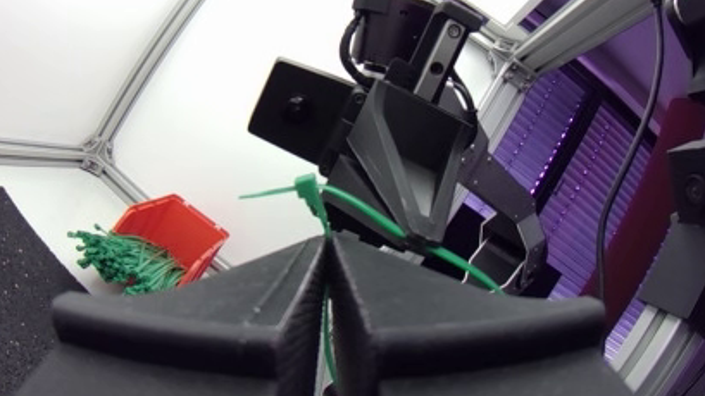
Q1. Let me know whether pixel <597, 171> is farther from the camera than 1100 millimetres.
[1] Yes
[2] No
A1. 1

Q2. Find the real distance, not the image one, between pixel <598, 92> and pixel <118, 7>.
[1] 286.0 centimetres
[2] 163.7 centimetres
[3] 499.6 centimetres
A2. 1

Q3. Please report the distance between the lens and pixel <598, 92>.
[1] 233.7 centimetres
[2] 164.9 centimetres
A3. 1

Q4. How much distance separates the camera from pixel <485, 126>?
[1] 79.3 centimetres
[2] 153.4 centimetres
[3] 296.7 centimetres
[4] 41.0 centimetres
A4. 1

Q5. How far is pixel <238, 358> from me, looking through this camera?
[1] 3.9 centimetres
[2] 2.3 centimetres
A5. 1

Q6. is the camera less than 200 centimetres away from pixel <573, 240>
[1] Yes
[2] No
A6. 2

